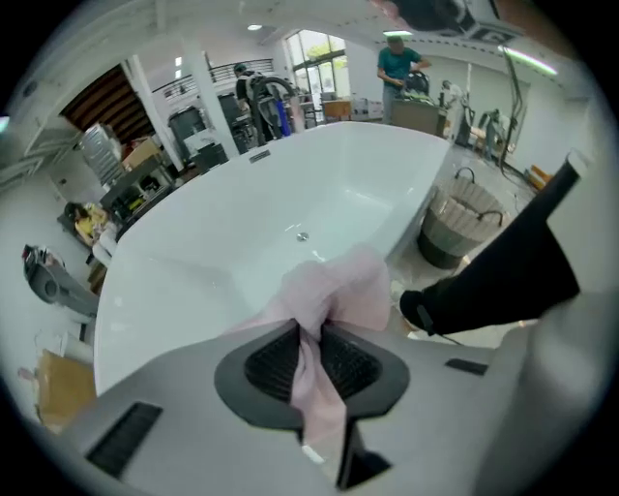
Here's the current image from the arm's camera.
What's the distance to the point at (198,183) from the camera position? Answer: 0.502 meters.
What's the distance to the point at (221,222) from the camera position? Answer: 0.632 meters.
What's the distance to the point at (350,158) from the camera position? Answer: 0.943 meters.
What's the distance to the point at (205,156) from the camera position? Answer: 0.485 meters.
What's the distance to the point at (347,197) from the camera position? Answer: 1.012 meters.
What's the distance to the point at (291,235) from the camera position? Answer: 0.864 meters.
